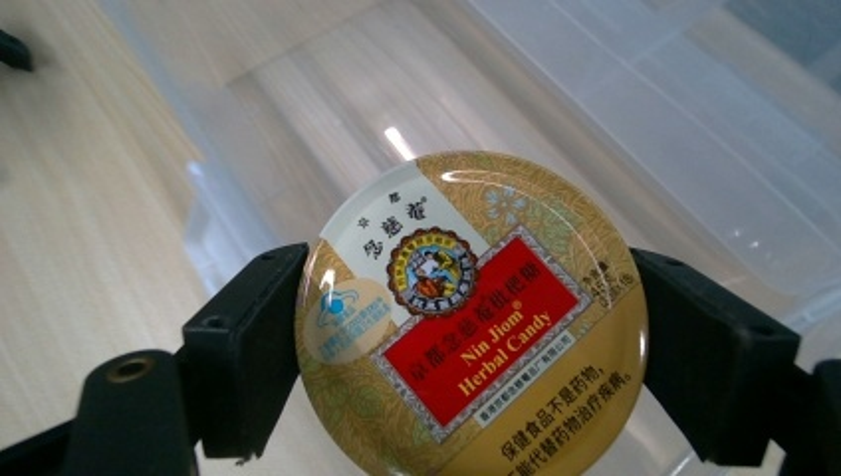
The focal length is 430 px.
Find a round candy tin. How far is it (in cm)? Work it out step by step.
Position in the image: (471, 330)
Edges: (298, 313), (645, 313)
Size in pixels = 645 - 298 = 347 px
Physical size ≈ 6.0 cm
Depth = focal length · physical size / size in pixels = 430 · 6.0 / 347 = 7.4 cm
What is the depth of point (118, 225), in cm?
26.0
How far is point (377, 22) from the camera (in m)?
0.317
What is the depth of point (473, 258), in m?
0.076
